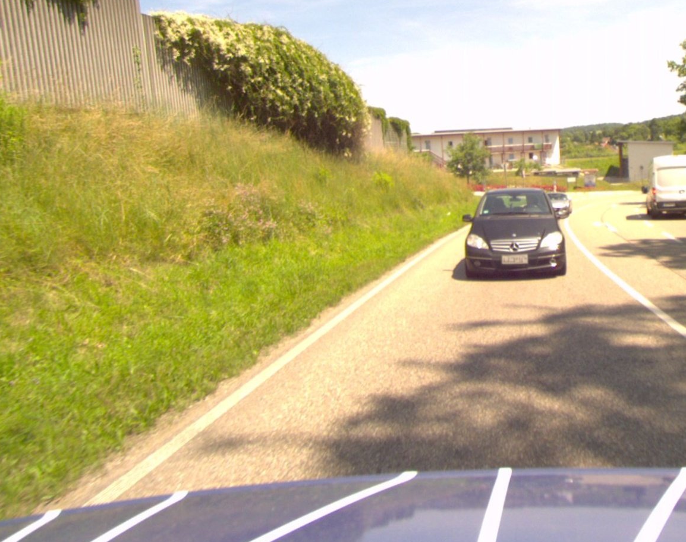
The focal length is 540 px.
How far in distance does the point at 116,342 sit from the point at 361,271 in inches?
195

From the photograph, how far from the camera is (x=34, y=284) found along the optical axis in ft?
24.7

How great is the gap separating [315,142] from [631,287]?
16.3 metres

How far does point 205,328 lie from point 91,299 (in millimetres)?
1411

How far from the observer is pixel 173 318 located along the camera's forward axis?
7.78 m

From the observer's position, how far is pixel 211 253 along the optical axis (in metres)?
10.4

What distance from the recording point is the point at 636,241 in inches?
532

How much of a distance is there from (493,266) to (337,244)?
6.16m

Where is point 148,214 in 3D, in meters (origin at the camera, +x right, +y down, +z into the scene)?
(-2.93, -1.00, 10.14)

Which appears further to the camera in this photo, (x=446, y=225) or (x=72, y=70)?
(x=446, y=225)

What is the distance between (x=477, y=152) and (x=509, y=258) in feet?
197

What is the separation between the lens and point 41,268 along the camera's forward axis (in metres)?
7.68

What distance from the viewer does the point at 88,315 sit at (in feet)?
24.2

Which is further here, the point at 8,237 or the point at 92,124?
the point at 92,124

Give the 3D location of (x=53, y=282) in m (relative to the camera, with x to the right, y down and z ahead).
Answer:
(-3.17, 0.06, 7.75)

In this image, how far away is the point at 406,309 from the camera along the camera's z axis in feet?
26.1

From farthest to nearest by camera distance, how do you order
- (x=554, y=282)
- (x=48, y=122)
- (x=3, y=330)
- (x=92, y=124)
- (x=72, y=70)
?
(x=72, y=70) > (x=92, y=124) > (x=48, y=122) > (x=554, y=282) > (x=3, y=330)

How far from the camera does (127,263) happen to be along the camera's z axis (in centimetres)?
888

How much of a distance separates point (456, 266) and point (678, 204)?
1265cm

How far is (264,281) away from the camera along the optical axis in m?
10.1

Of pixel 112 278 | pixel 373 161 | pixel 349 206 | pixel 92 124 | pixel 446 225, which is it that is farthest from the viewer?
pixel 373 161

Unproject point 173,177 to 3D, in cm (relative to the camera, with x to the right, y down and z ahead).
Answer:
(-328, -204, 1277)

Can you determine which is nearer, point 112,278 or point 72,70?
point 112,278
